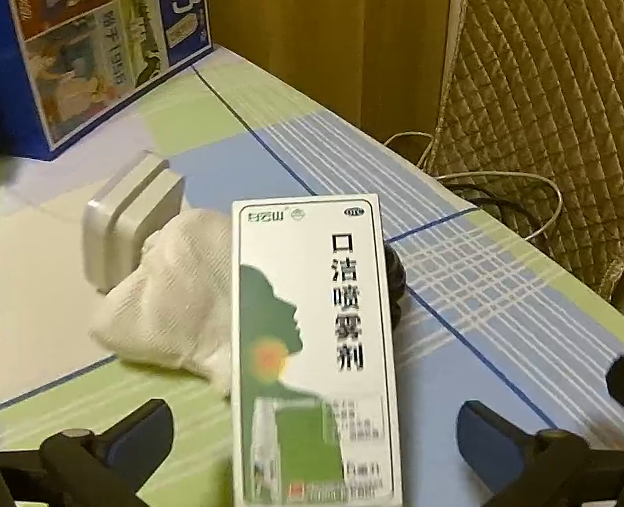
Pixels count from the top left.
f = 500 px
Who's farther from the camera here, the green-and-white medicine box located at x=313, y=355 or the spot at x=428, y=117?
The spot at x=428, y=117.

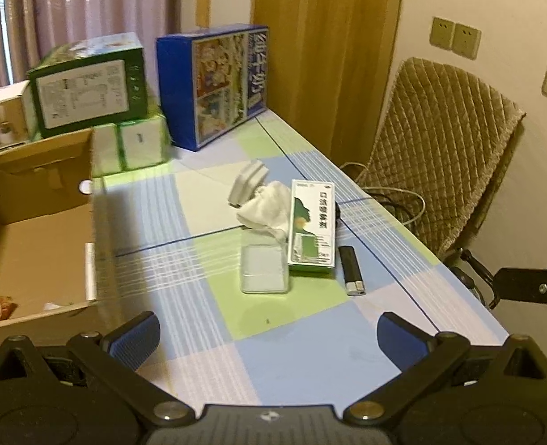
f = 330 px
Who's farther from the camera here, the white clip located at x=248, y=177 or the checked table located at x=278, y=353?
The white clip.

